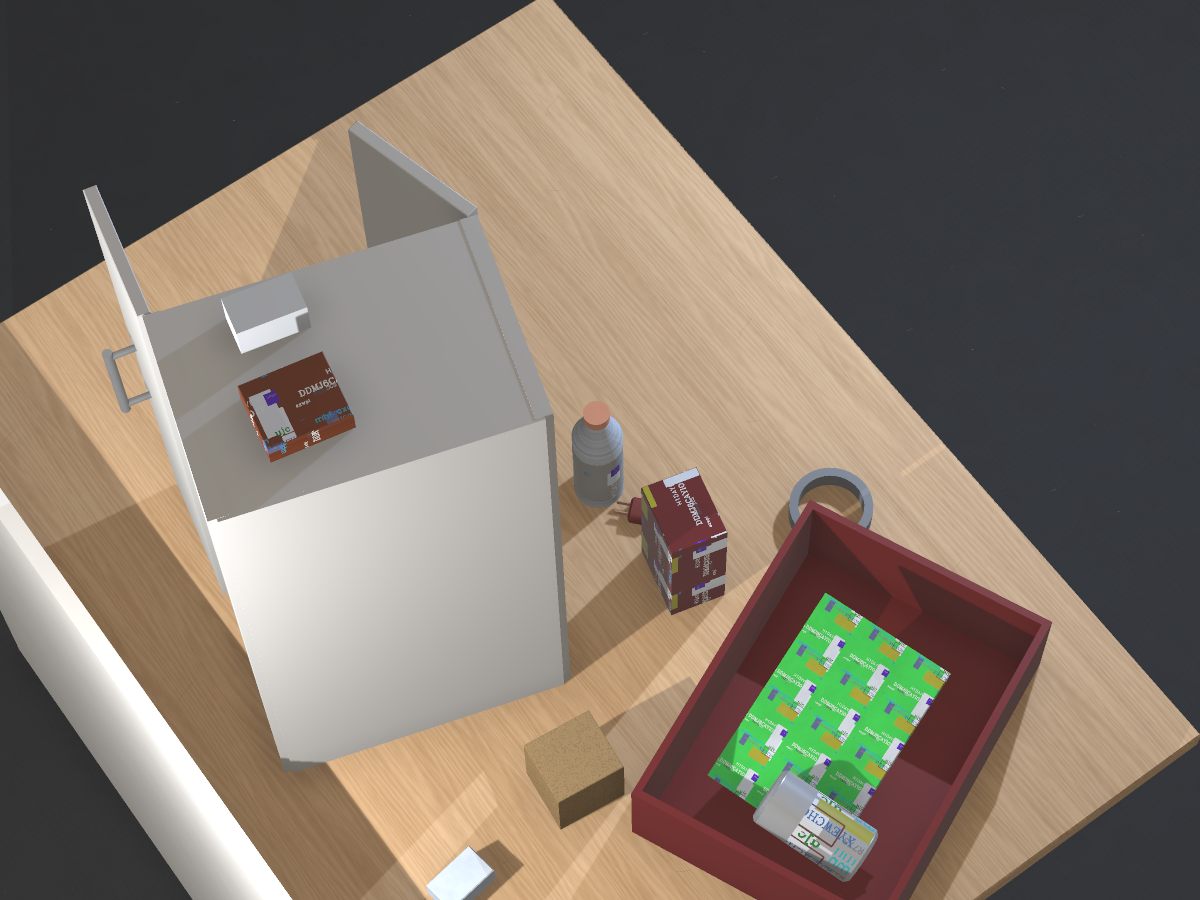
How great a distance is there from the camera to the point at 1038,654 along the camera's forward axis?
3.281 meters

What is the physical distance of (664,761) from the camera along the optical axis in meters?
3.208

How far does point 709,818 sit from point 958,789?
287 mm

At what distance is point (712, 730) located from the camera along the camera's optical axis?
3.324 m

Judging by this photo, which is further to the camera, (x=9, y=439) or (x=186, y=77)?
(x=186, y=77)

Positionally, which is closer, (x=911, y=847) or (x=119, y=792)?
(x=911, y=847)

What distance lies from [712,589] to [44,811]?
1.248 meters

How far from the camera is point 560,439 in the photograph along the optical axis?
137.64 inches

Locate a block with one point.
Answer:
(266, 312)

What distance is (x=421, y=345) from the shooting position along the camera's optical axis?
2.818 m

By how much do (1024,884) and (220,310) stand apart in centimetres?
172.9

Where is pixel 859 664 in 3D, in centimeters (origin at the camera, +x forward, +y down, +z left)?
(323.2, 23.3, -28.1)

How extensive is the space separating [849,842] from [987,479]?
1.313 metres

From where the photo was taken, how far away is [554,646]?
3252 millimetres

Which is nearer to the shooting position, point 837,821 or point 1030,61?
point 837,821

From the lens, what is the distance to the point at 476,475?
111.49 inches

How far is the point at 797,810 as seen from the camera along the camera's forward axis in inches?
124.15

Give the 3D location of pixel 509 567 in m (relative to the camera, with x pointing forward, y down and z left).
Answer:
(3.036, 0.120, 0.092)
